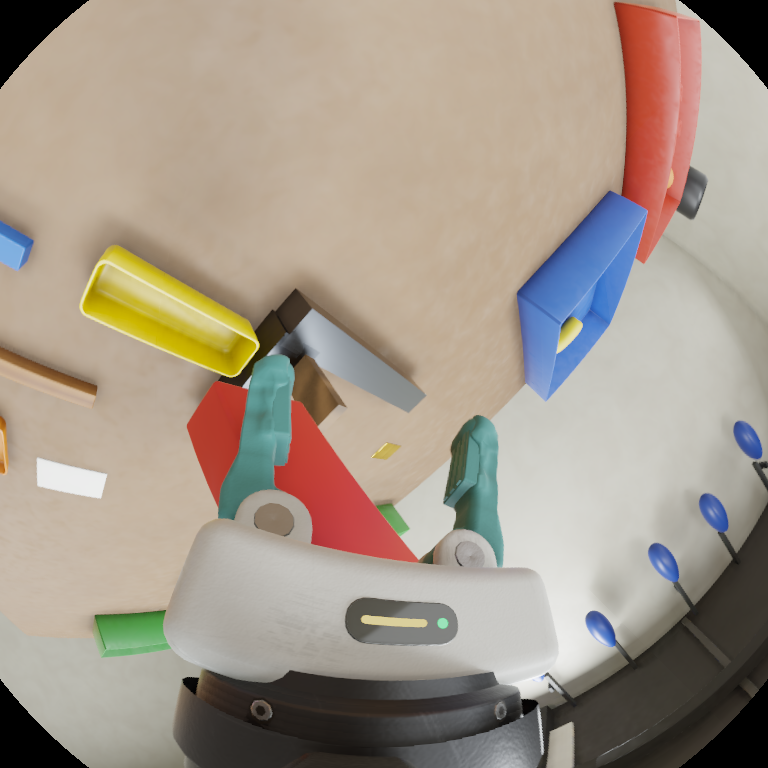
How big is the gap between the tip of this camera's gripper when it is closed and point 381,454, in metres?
0.66

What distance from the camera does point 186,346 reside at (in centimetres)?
24.1

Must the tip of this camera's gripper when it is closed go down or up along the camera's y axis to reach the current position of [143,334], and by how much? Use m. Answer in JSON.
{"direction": "up", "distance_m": 0.053}

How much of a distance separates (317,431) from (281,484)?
2.87 inches

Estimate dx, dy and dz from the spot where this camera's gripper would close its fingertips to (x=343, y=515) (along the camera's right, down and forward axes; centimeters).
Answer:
(-1.9, 5.8, 1.6)

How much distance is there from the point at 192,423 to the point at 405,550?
14.4 cm

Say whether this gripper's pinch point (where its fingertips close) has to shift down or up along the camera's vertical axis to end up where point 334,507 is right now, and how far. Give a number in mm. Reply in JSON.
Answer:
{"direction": "down", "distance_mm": 54}

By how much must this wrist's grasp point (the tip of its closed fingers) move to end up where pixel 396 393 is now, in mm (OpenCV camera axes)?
(23, 6, 363)

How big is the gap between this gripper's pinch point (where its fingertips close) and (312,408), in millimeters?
177

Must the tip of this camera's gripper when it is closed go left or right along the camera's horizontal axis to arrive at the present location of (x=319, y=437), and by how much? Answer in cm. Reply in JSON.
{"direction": "left", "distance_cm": 4.1}

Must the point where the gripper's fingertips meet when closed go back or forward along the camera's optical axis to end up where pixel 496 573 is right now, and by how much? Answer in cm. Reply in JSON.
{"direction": "back", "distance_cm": 7.5}

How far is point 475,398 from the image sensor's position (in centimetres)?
90.7

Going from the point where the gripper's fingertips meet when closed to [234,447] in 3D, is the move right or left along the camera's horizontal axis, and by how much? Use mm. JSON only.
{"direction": "left", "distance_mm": 68}

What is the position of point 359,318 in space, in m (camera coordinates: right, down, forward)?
(-0.034, -0.090, 0.392)

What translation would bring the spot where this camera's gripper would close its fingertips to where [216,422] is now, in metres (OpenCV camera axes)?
(-0.084, 0.010, 0.009)

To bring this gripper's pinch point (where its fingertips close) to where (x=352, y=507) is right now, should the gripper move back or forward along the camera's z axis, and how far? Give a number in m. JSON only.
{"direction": "forward", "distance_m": 0.028}

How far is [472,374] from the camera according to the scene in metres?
0.76

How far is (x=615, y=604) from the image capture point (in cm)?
118.9

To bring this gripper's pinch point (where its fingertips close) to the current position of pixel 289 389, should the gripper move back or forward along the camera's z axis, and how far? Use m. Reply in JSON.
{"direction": "back", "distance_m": 0.023}

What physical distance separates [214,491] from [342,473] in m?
0.08
